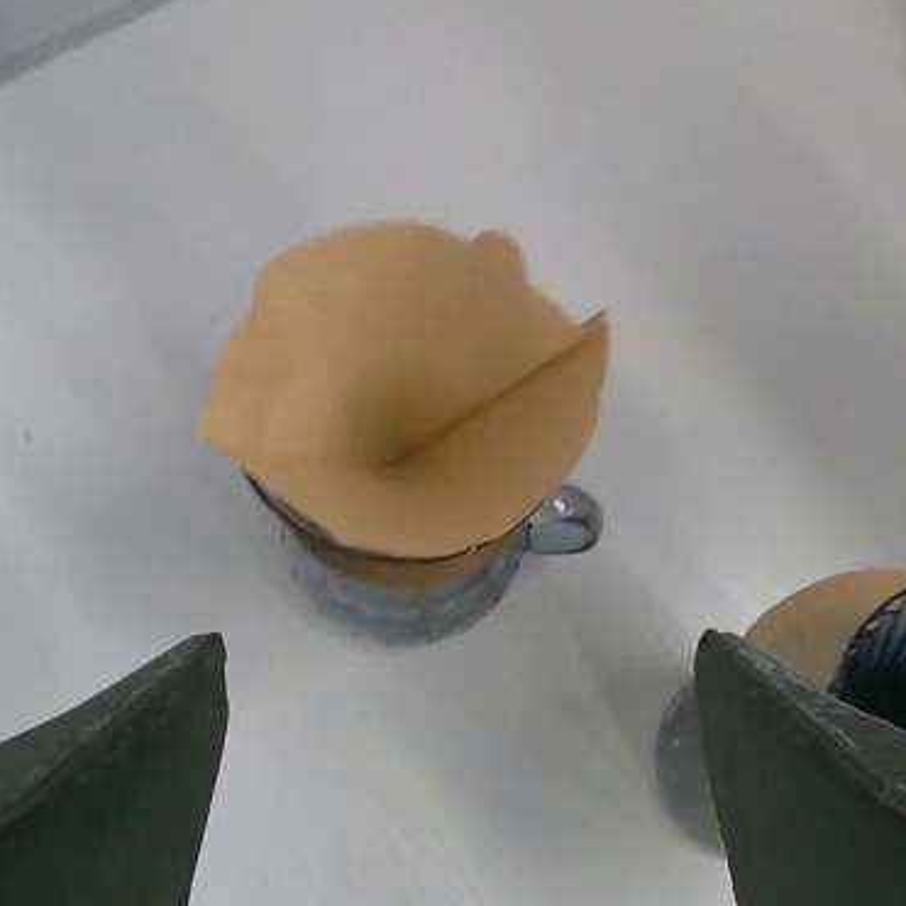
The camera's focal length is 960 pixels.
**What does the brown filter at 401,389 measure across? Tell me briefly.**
Around 10.5cm across.

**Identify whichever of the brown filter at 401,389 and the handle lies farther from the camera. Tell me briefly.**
The handle is deeper.

